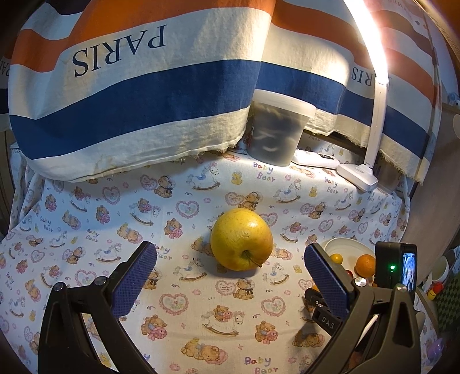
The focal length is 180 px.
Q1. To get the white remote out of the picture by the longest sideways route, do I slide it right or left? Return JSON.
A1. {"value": "left"}

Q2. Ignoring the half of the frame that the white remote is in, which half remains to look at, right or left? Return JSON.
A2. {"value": "left"}

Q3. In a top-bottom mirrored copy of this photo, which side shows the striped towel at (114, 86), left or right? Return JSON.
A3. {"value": "left"}

